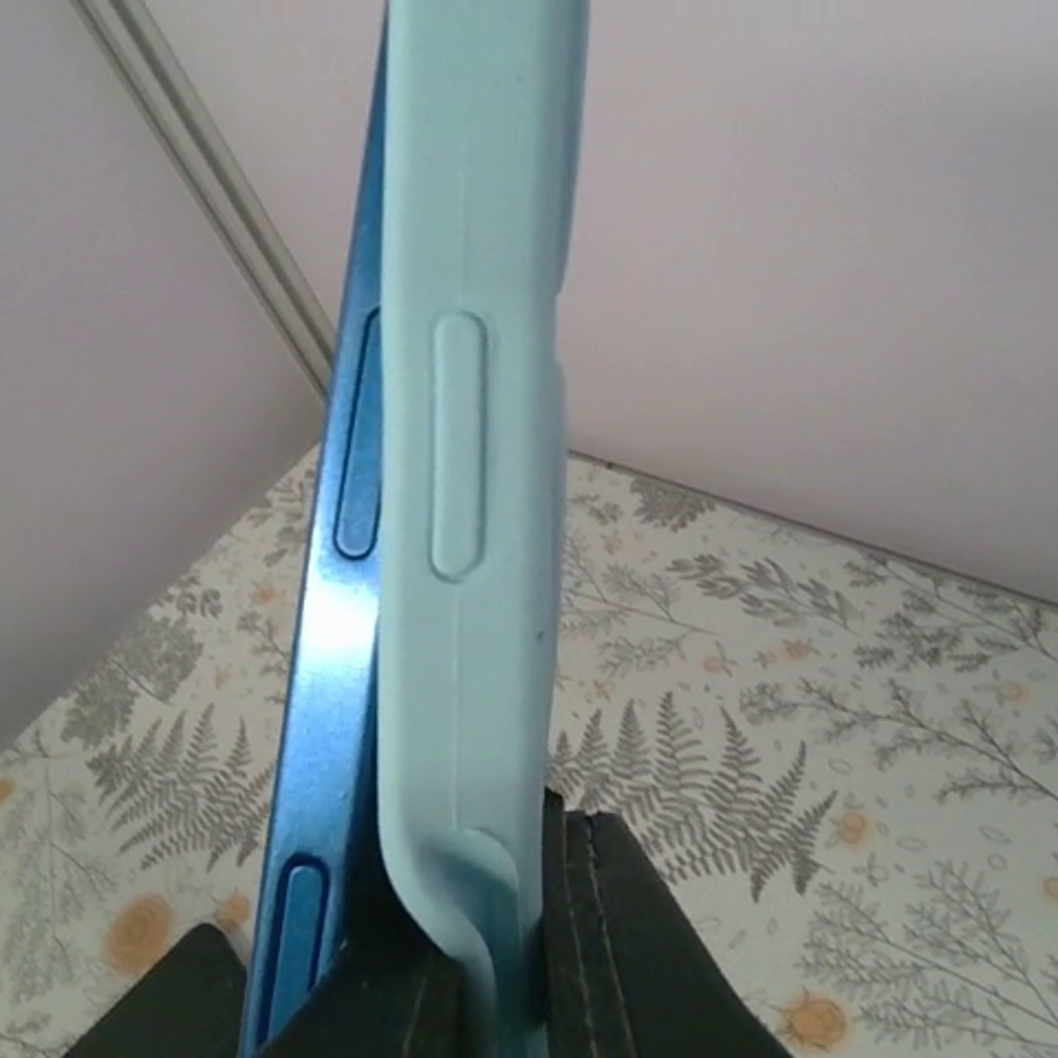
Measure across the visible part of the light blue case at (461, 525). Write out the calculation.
Physical size ~ 1.2 cm
Endpoints: (382, 522), (560, 529)
Size in pixels = sqrt((560 - 382)**2 + (529 - 522)**2) = 178 px
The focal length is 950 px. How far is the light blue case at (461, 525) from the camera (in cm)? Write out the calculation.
Distance from the camera = focal length * physical size / size in pixels = 950 * 1.2 / 178 = 6.4 cm
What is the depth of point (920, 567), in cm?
47.9
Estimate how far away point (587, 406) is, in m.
0.590
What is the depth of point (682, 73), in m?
0.362
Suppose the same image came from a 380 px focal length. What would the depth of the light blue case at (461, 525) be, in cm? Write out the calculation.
Distance from the camera = focal length * physical size / size in pixels = 380 * 1.2 / 178 = 2.6 cm
